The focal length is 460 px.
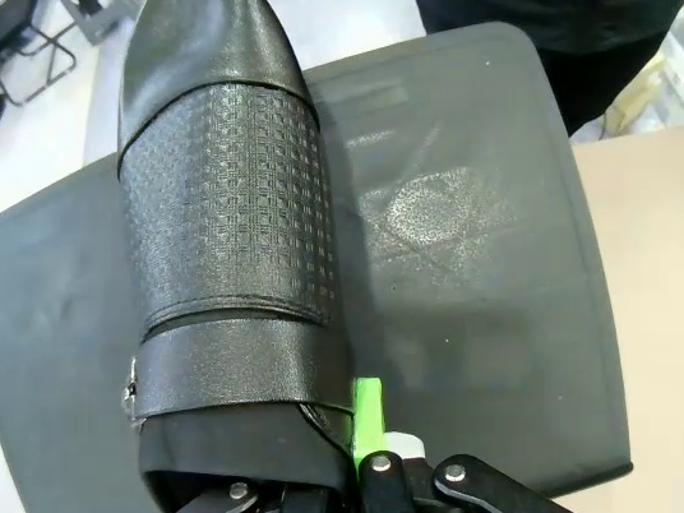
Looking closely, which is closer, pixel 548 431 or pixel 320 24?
pixel 548 431

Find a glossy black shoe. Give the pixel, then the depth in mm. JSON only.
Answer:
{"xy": [227, 209], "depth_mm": 118}

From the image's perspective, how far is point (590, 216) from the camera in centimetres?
21.0

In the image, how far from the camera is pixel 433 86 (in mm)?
228

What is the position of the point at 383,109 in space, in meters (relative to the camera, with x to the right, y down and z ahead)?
(0.021, -0.077, 0.232)

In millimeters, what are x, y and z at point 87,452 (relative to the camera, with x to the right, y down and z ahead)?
(-170, 128, 257)

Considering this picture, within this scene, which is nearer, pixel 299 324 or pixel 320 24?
pixel 299 324

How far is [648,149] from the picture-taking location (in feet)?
0.98

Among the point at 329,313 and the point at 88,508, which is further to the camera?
the point at 88,508

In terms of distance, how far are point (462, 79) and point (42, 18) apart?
321.7 cm

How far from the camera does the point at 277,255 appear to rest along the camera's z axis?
0.12m

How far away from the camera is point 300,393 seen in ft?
0.34

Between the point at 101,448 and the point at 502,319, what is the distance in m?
0.26

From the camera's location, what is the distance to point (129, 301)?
251 millimetres

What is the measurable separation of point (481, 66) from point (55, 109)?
2.31 metres

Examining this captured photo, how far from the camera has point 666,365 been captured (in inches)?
10.15

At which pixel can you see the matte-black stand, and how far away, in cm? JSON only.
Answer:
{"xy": [472, 246], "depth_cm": 22.1}

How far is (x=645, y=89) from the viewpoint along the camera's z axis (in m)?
1.13

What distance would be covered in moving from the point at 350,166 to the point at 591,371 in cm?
16.3
